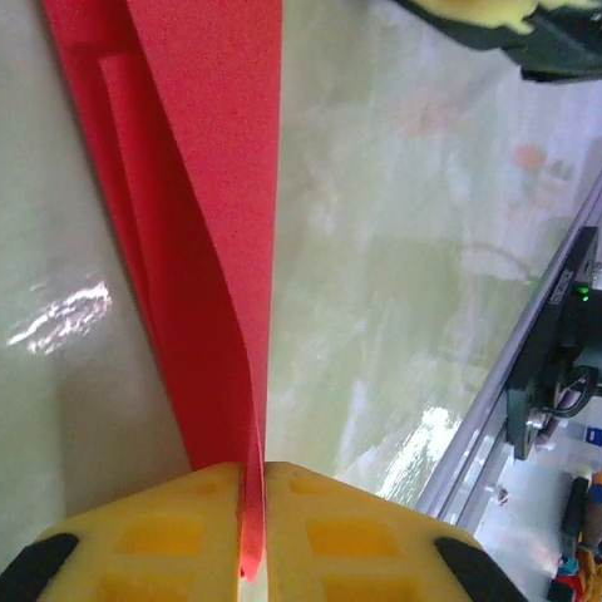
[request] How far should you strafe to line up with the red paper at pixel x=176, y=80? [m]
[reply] left 0.011
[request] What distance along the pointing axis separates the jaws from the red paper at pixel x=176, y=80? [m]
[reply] 0.007
